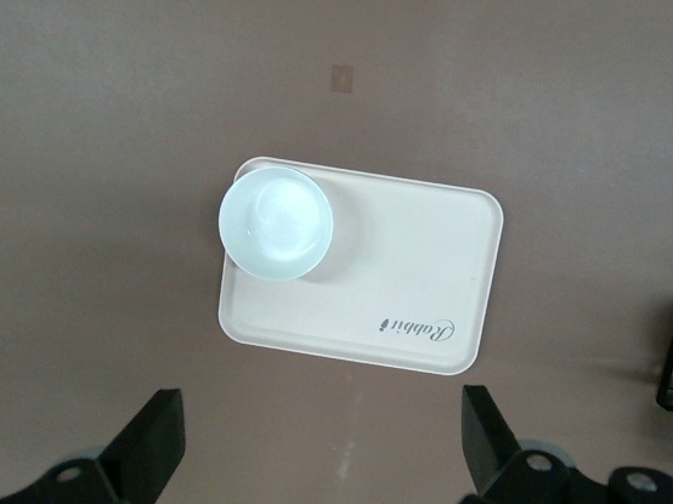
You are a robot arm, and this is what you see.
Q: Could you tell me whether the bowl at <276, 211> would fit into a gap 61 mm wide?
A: No
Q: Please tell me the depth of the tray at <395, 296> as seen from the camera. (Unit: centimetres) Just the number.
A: 54.8
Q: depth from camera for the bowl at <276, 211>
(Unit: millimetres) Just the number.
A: 524
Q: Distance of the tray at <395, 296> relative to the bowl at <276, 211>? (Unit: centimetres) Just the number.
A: 16.8
